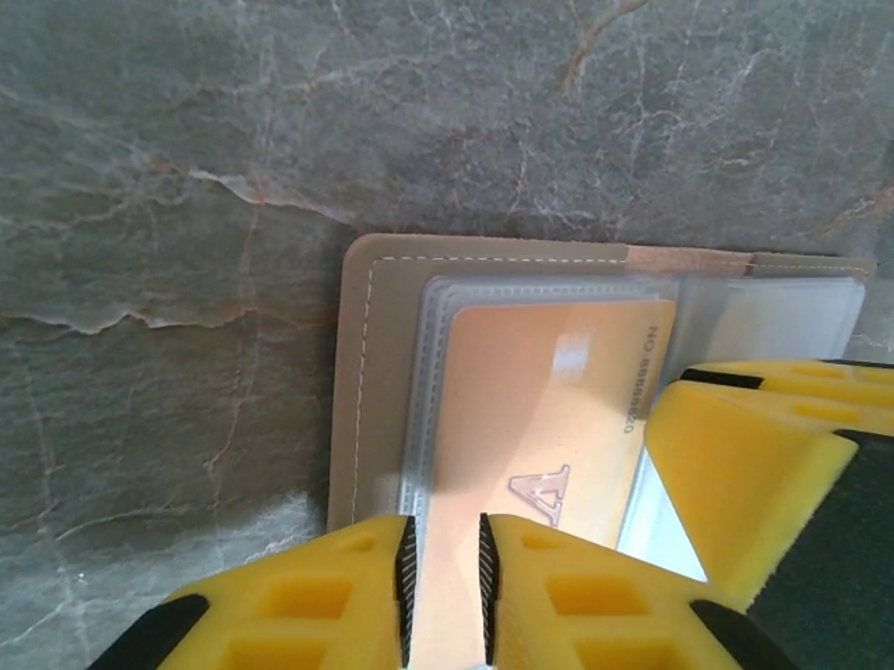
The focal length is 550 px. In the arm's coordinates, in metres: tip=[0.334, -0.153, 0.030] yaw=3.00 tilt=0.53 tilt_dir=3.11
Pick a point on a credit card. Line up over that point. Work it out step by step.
Credit card: pixel (544, 405)
Going straight down, the gripper lands at: (423, 509)
Error right in the image ≈ 0.026 m
Error up in the image ≈ 0.014 m
Image right, in the arm's axes = (cos(yaw), sin(yaw)) = (cos(3.00), sin(3.00)) = (-0.990, 0.141)
Image up, in the arm's axes = (-sin(yaw), cos(yaw)) = (-0.141, -0.990)
Move = error right × image right + error up × image up = 0.026 × (-0.990, 0.141) + 0.014 × (-0.141, -0.990) = (-0.028, -0.010) m
Goal = tip + move = (0.334, -0.153) + (-0.028, -0.010) = (0.306, -0.163) m
Length of the move = √((-0.028)² + (-0.010)²) = 0.030 m
Already lined up (within 0.02 m)? 0.030 ≥ 0.02, so no
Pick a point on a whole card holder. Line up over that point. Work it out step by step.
Whole card holder: pixel (366, 377)
Going straight down, the gripper lands at: (423, 509)
Error right in the image ≈ -0.007 m
Error up in the image ≈ 0.027 m
Image right, in the arm's axes = (cos(yaw), sin(yaw)) = (cos(3.00), sin(3.00)) = (-0.990, 0.141)
Image up, in the arm's axes = (-sin(yaw), cos(yaw)) = (-0.141, -0.990)
Move = error right × image right + error up × image up = -0.007 × (-0.990, 0.141) + 0.027 × (-0.141, -0.990) = (0.003, -0.028) m
Goal = tip + move = (0.334, -0.153) + (0.003, -0.028) = (0.337, -0.181) m
Length of the move = √(0.003² + (-0.028)²) = 0.028 m
Already lined up (within 0.02 m)? 0.028 ≥ 0.02, so no
